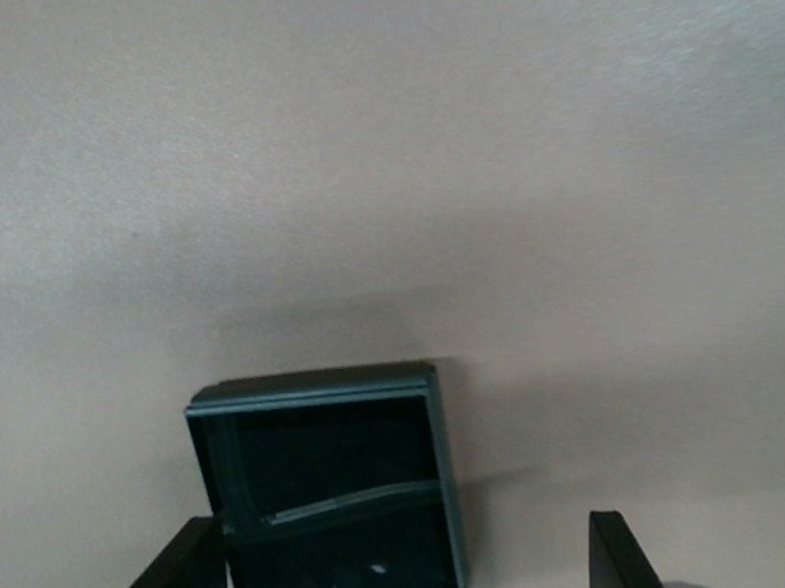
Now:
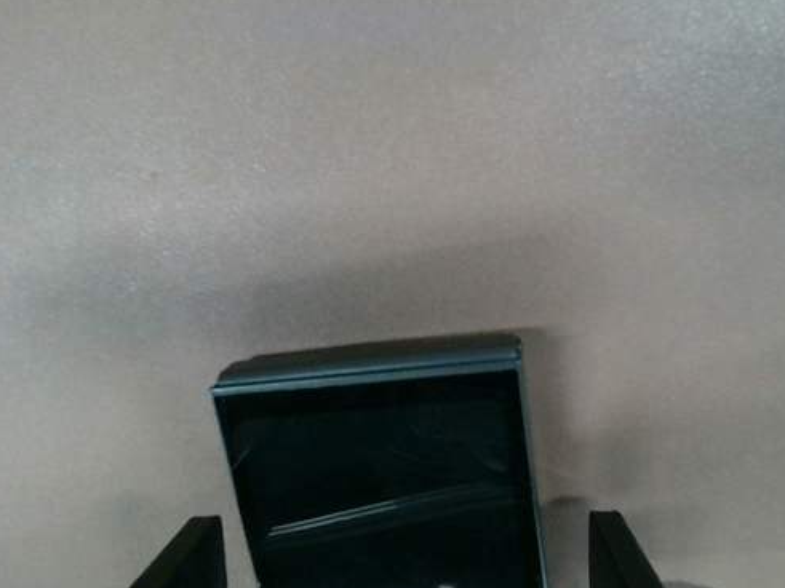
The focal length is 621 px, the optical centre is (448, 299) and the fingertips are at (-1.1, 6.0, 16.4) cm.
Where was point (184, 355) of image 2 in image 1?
[164, 379]
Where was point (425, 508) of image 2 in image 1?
[360, 508]
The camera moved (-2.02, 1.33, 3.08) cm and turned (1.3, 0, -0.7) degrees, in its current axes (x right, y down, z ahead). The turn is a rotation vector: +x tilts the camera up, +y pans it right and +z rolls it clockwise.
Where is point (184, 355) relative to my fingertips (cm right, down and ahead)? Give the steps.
Match in image 1: (164, 379)
Lens distortion: small
With the camera's turn undone = (164, 379) rotated by (-1.3, 0, 0.7) degrees = (162, 390)
Parallax in y = 390 - 355 = 35 px
Pixels from centre = 390 - 299 = 91 px
Depth = (focal length * move down - pixels from centre * move ahead) / parallax = (621 * 1.33 - 91 * 3.08) / 35 = (825.93 - 280.28) / 35 = 545.65 / 35 = 15.6 cm
Right of the camera = (x - centre x) * depth / focal length = (184 - 448) * 15.6 / 621 = -6.6 cm
Down from the camera = (y - centre y) * depth / focal length = (355 - 299) * 15.6 / 621 = 1.4 cm
From the fingertips = (right, down, depth) - fingertips = (-6.6, 1.4, 15.6) - (-1.1, 6.0, 16.4) = (-5.5, -4.6, -0.8) cm
If I closed now, would that point be between the fingertips? no
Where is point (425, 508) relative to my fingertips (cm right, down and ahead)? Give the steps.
Match in image 1: (360, 508)
Lens distortion: small
With the camera's turn undone = (360, 508) rotated by (-1.3, 0, 0.7) degrees = (357, 523)
Parallax in x = 357 - 425 = -68 px
Pixels from centre = 357 - 448 = -91 px
Depth = (focal length * move right - pixels from centre * move ahead) / parallax = (621 * (-2.02) - (-91) * 3.08) / (-68) = (-1254.42 - (-280.28)) / (-68) = -974.14 / (-68) = 14.3 cm
Right of the camera = (x - centre x) * depth / focal length = (425 - 448) * 14.3 / 621 = -0.5 cm
Down from the camera = (y - centre y) * depth / focal length = (508 - 299) * 14.3 / 621 = 4.8 cm
From the fingertips = (right, down, depth) - fingertips = (-0.5, 4.8, 14.3) - (-1.1, 6.0, 16.4) = (0.6, -1.2, -2.1) cm
If I closed now, would that point be between the fingertips? maybe
